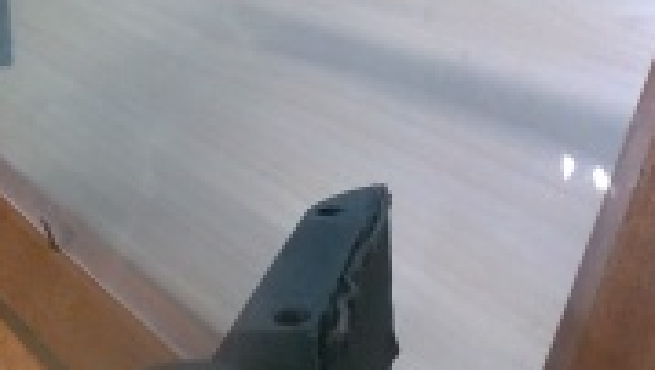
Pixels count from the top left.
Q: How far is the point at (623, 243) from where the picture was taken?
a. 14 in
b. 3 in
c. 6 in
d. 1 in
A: b.
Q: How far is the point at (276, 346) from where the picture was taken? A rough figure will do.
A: 3 in.
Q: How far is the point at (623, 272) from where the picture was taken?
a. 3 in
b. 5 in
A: a.
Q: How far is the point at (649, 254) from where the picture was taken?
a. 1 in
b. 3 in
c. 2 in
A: b.
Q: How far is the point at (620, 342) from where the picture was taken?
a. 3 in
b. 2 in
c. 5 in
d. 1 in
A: a.
